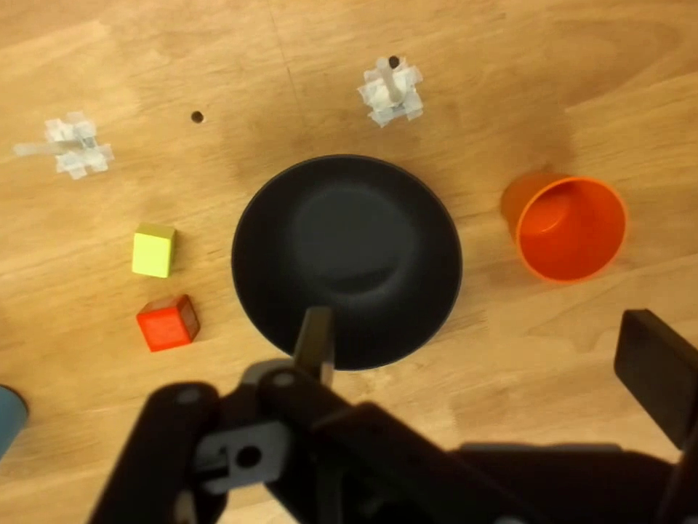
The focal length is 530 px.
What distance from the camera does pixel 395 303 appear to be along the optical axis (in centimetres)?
45.6

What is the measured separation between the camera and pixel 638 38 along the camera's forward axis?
39.5cm

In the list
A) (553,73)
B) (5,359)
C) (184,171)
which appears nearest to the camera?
(553,73)

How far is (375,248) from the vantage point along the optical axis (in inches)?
17.87

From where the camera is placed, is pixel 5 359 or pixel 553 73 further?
pixel 5 359

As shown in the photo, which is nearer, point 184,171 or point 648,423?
point 184,171

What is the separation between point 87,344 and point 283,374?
44.2cm

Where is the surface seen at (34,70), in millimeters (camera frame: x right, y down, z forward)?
(-237, -144, 417)

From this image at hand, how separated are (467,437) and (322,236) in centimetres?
24.7

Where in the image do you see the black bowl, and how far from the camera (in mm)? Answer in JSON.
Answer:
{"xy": [342, 240], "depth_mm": 453}

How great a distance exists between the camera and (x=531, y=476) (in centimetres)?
8.8

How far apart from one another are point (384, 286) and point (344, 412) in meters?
0.368

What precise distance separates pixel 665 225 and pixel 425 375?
0.247m

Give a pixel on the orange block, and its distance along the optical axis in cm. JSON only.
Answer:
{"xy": [167, 326], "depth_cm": 45.3}

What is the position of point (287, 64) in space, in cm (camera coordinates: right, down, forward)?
(-4.6, -15.0, 40.9)

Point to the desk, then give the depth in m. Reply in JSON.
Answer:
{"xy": [517, 66], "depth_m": 0.404}

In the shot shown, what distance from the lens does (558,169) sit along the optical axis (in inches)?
16.91

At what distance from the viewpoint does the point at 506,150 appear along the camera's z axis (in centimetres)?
42.6

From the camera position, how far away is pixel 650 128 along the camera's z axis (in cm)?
41.7

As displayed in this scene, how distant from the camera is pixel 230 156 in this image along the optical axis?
0.434 metres
